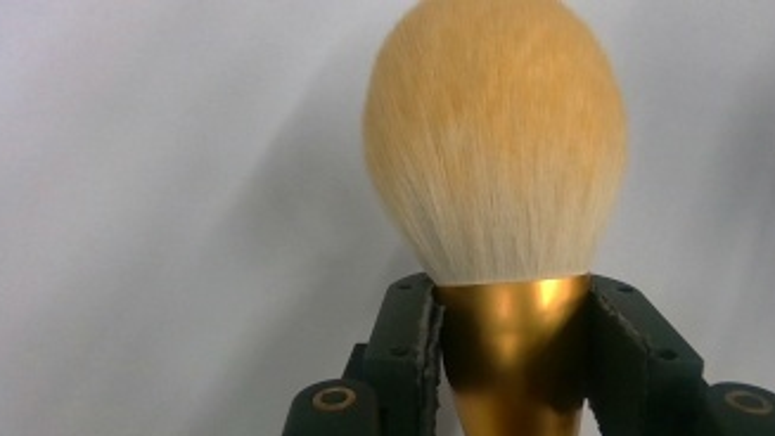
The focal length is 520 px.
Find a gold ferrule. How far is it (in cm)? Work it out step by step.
Pixel: (515, 323)
Edge pixels: (458, 407), (581, 397)
Apparent size = sqrt((581 - 458)^2 + (407 - 397)^2) = 123 px
True size: about 2.0 cm
Depth = focal length * true size / apparent size = 520 * 2.0 / 123 = 8.5 cm
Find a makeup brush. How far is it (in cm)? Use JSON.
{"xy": [494, 114], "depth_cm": 6.9}
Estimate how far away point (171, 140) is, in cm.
13.2
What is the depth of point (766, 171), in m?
0.18
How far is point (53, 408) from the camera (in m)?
0.11
